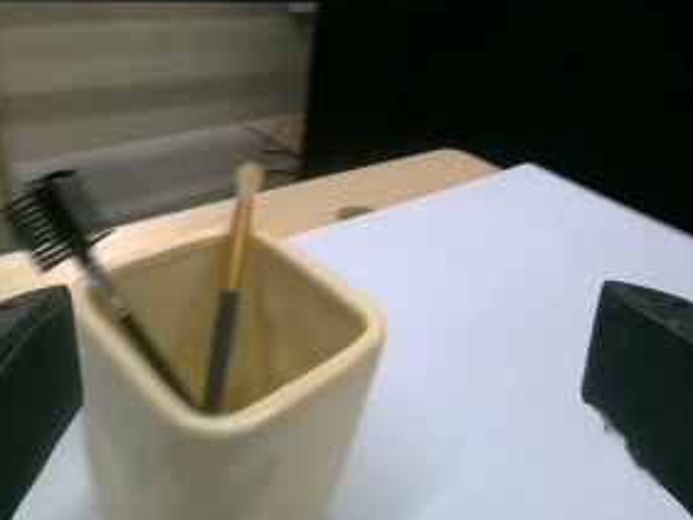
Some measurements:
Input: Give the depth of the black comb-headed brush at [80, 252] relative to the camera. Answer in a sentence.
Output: Looking through the camera, the black comb-headed brush at [80, 252] is about 0.15 m away.
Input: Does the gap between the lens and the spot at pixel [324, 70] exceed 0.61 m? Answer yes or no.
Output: yes
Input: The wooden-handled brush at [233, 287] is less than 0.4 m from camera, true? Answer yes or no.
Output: yes
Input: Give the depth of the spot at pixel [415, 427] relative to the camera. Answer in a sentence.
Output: Relative to the camera, the spot at pixel [415, 427] sits at a depth of 0.29 m.
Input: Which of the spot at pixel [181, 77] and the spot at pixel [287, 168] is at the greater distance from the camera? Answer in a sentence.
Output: In this photo, of the spot at pixel [181, 77] and the spot at pixel [287, 168], the more distant one is the spot at pixel [287, 168].
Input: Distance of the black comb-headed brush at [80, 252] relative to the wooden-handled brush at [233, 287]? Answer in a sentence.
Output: In the real scene, the wooden-handled brush at [233, 287] and the black comb-headed brush at [80, 252] are separated by 0.06 m, point to point.
